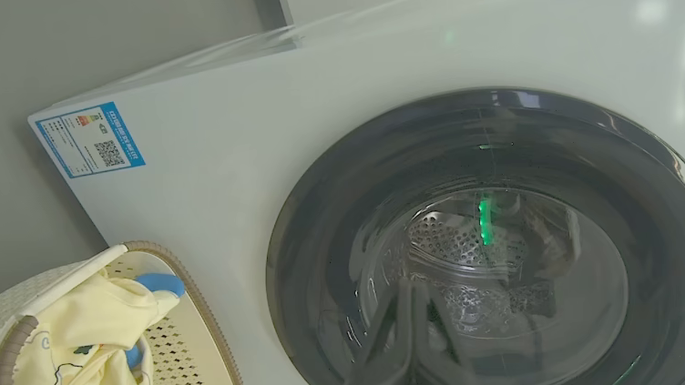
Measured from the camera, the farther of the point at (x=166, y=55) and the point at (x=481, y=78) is the point at (x=166, y=55).
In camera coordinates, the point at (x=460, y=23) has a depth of 375 mm.
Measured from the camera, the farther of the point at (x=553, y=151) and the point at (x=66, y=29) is the point at (x=66, y=29).
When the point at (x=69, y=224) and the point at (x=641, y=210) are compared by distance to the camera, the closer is the point at (x=641, y=210).
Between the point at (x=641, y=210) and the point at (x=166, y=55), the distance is 734 mm.
